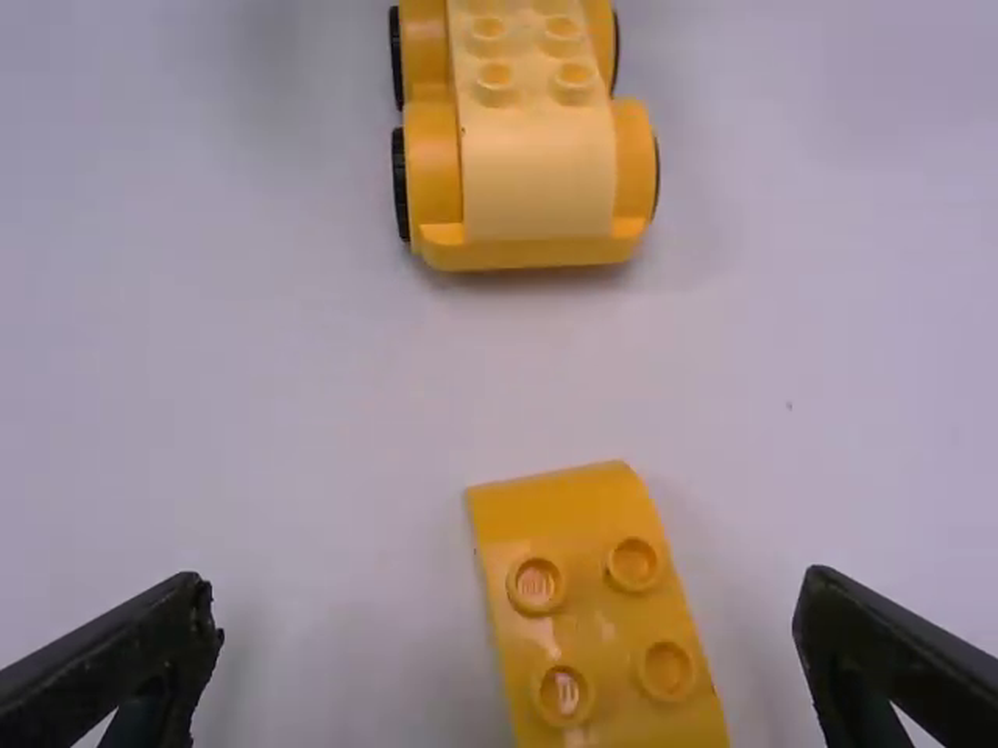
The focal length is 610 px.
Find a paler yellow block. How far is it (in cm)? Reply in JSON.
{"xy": [601, 653], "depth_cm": 9.3}
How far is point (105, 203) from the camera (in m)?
0.16
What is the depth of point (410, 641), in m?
0.11
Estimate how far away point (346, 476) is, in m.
0.13
